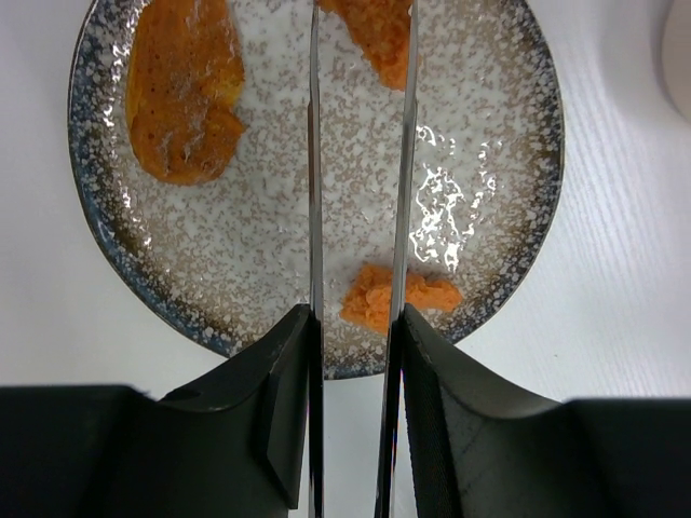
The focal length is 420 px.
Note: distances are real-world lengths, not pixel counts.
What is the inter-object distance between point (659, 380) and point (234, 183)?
0.32 metres

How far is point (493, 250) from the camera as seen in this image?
255mm

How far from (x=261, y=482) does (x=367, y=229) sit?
19.5 cm

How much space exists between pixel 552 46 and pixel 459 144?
71 millimetres

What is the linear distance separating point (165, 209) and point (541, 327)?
25.6 centimetres

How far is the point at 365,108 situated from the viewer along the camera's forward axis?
9.34 inches

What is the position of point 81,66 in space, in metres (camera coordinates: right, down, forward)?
(-0.144, -0.104, 0.223)

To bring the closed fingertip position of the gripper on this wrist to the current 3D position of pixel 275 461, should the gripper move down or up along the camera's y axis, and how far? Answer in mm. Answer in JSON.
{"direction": "down", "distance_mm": 22}

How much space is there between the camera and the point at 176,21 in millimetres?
204

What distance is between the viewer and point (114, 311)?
0.29 meters

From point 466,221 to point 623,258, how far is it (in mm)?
107

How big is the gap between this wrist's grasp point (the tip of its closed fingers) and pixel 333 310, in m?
0.13

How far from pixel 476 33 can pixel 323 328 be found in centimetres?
19.5

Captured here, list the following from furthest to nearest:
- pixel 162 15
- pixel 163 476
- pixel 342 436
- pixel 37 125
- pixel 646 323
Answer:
pixel 342 436 > pixel 646 323 > pixel 37 125 > pixel 162 15 > pixel 163 476

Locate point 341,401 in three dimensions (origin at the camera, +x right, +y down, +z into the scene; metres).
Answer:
(-0.007, 0.104, 0.309)

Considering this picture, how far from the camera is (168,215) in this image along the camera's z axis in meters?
0.26

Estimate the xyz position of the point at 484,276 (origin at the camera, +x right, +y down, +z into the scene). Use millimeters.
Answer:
(82, 11, 259)

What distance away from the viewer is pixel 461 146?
0.787 ft

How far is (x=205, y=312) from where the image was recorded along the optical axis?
0.911 feet

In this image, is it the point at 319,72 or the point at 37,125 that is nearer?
the point at 319,72

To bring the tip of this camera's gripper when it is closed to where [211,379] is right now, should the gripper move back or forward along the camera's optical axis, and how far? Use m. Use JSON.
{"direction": "back", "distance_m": 0.066}

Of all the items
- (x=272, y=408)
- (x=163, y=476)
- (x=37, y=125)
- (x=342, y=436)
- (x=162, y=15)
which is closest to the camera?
(x=163, y=476)

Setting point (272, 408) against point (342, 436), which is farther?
point (342, 436)

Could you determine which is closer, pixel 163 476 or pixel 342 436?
pixel 163 476

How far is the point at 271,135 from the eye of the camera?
0.24 m

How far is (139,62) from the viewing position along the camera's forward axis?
0.688ft

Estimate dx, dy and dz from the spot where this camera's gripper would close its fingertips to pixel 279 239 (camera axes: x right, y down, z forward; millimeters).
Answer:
(-46, -32, 116)
